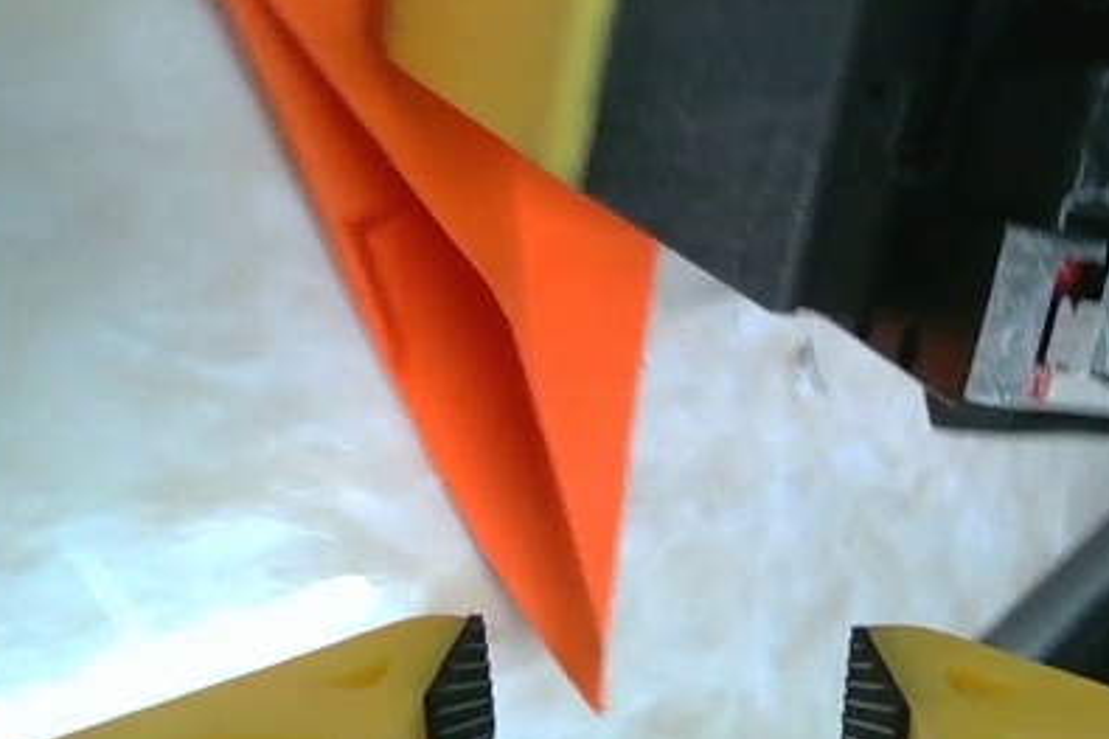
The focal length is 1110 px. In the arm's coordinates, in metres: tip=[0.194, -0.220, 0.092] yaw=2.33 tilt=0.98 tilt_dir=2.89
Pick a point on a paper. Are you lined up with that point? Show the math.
Paper: pixel (481, 290)
Spot straight below the gripper: (178, 527)
Error right in the image ≈ 0.049 m
Error up in the image ≈ 0.030 m
Image right, in the arm's axes = (cos(yaw), sin(yaw)) = (cos(2.33), sin(2.33)) = (-0.688, 0.725)
Image up, in the arm's axes = (-sin(yaw), cos(yaw)) = (-0.725, -0.688)
Move = error right * image right + error up * image up = 0.049 * (-0.688, 0.725) + 0.030 * (-0.725, -0.688) = (-0.055, 0.015) m
Goal = tip + move = (0.194, -0.220) + (-0.055, 0.015) = (0.139, -0.205) m
Length of the move = sqrt((-0.055)^2 + 0.015^2) = 0.057 m
Lined up (within 0.02 m)? 0.057 >= 0.02, so no
